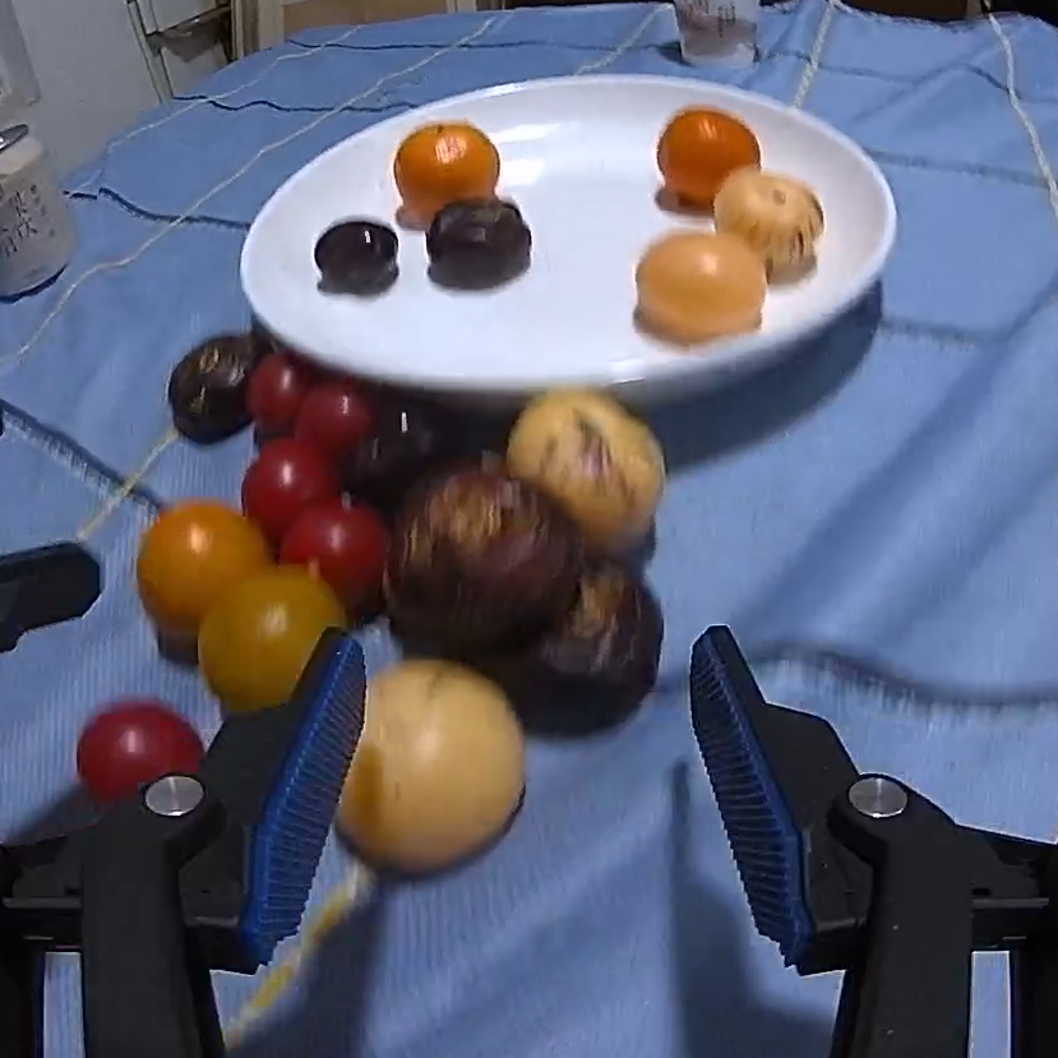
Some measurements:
[request] If the orange located at (444, 162) were moved to exactly where the dark brown fruit located at (486, 559) is, would it look bigger in the photo?
[reply] yes
[request] Advising a photographer using on-camera flash on two matching objects: which risks being overexposed, the dark brown fruit located at (486, 559) or the orange located at (444, 162)?
[reply] the dark brown fruit
